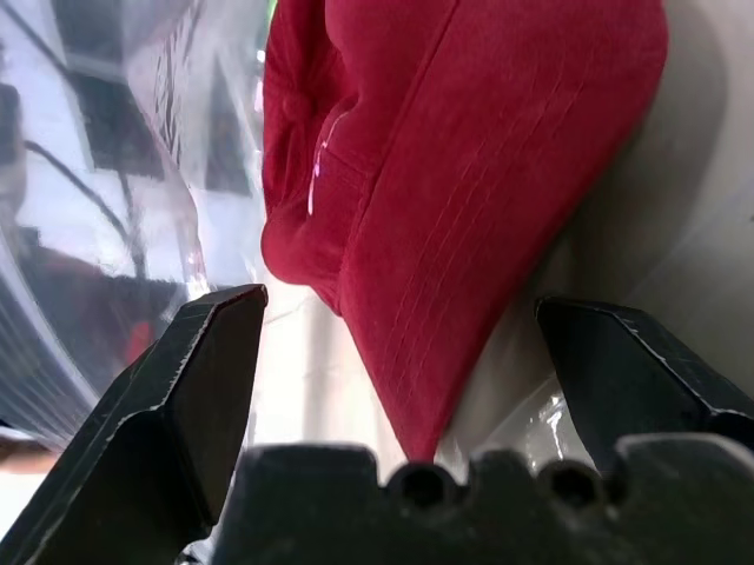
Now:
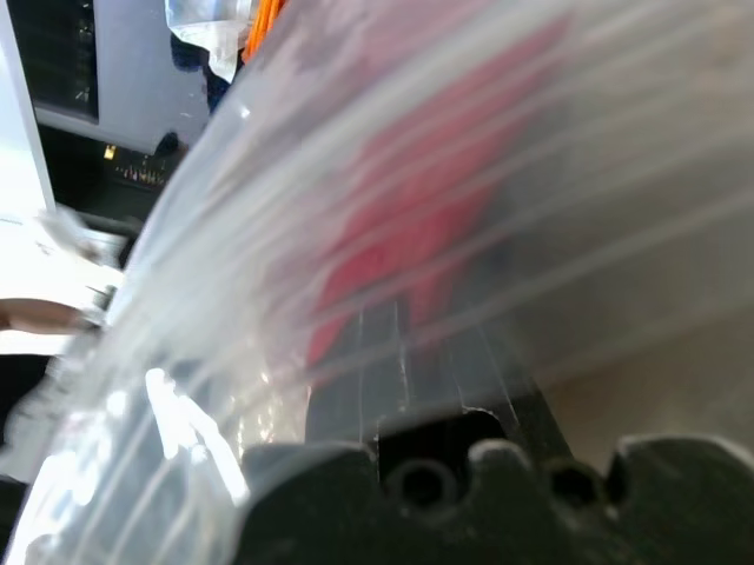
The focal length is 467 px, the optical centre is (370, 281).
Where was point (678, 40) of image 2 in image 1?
out of view
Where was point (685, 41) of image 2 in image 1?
out of view
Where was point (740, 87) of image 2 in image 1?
out of view
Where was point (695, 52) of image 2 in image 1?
out of view
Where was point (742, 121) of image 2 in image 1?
out of view
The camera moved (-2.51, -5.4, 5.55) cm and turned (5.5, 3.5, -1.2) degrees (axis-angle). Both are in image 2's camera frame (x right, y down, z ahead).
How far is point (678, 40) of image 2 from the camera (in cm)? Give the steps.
Same point in image 1: out of view, so can't triangulate
Depth ≈ 15.1 cm
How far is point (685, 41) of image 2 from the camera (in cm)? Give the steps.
Same point in image 1: out of view, so can't triangulate
Depth ≈ 14.9 cm
